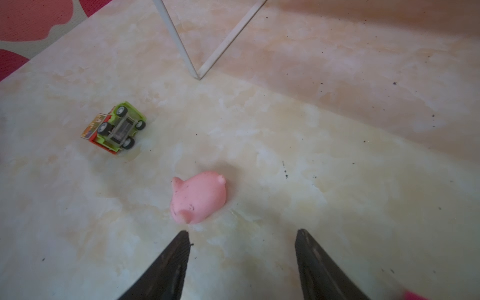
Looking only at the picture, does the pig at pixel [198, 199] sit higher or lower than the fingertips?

Higher.

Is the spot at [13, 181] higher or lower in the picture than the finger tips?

Higher.

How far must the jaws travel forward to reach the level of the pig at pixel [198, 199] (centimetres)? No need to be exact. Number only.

3

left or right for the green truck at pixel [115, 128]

left

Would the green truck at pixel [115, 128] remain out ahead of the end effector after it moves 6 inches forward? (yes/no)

No.

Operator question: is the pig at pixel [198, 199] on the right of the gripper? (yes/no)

No.

